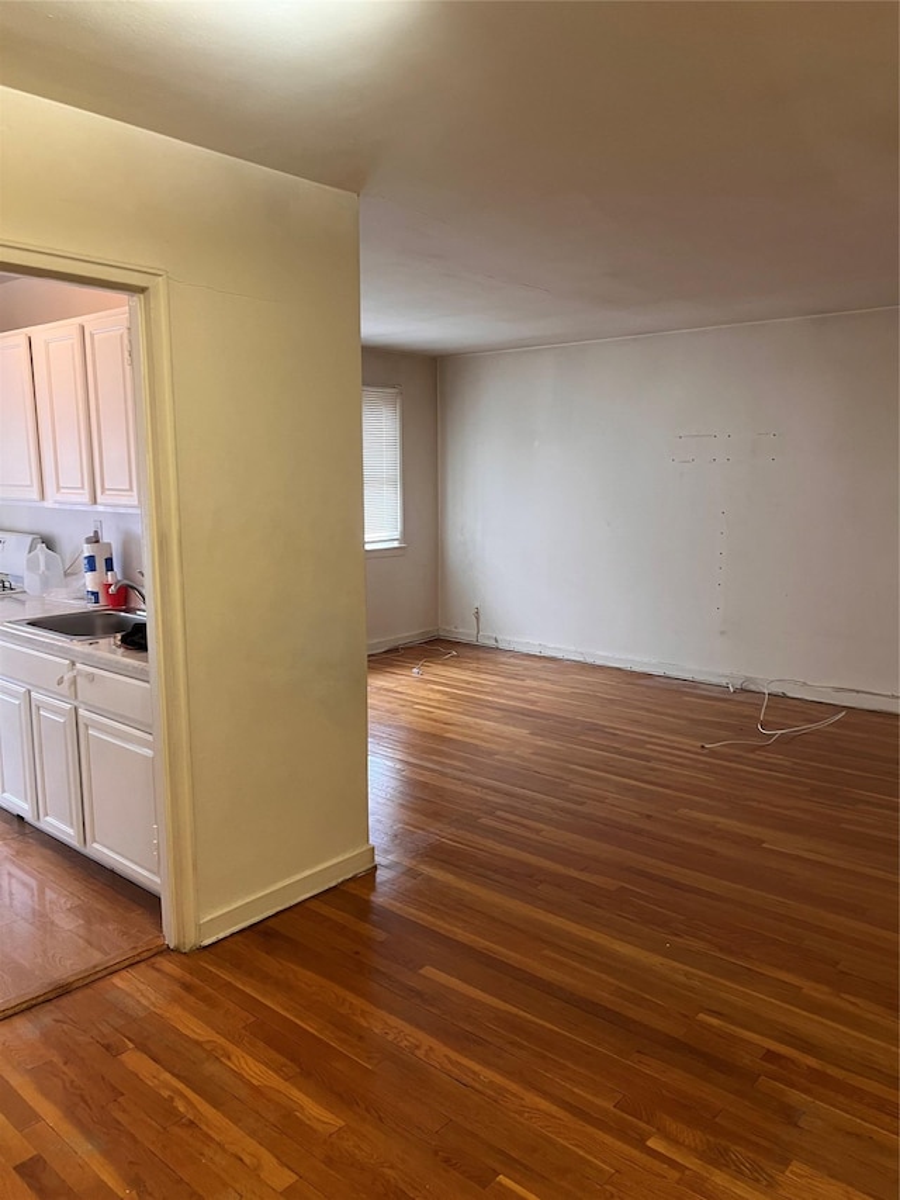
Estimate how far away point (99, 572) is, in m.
4.074
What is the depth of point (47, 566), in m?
4.512
